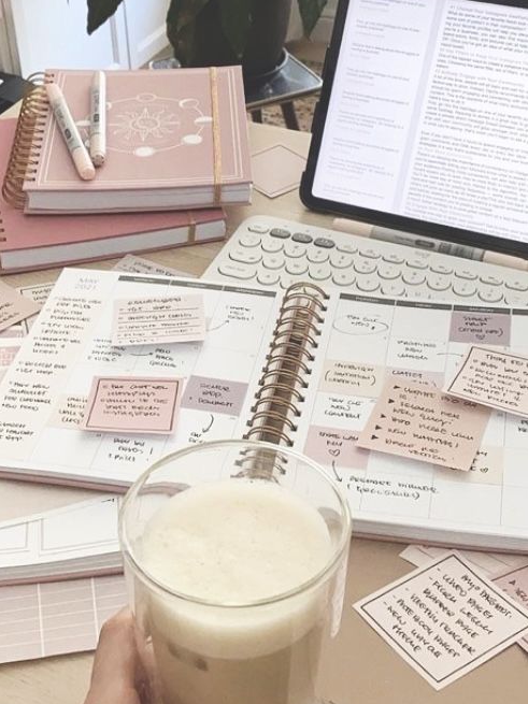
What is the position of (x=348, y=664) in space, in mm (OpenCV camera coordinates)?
(49, 181, 564)

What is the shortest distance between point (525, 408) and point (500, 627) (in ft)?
0.59

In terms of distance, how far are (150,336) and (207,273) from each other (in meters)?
0.15

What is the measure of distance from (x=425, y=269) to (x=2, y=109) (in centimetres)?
128

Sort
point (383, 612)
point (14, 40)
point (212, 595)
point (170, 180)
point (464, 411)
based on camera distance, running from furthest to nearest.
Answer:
point (14, 40) > point (170, 180) > point (464, 411) > point (383, 612) > point (212, 595)

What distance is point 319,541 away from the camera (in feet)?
1.57

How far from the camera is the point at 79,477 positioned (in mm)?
662

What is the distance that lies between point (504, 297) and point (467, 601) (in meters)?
0.34

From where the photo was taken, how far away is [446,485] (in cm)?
65

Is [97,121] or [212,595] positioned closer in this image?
[212,595]

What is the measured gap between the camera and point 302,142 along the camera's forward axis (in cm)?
111

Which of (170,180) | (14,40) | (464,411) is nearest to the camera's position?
(464,411)

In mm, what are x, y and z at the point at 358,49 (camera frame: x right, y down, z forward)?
(87, -277, 929)

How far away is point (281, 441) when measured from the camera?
2.25 feet

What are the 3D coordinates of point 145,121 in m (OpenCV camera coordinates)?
(-0.12, -0.23, 1.02)

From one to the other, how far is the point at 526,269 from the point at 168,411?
1.22 ft

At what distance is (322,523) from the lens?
49 centimetres

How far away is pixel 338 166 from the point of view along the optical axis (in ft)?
3.13

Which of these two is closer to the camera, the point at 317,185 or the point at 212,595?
the point at 212,595

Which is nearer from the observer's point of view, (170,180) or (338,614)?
(338,614)

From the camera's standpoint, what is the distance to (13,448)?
0.68 m

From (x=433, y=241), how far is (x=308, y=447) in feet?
1.05

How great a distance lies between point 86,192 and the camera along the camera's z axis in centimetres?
93
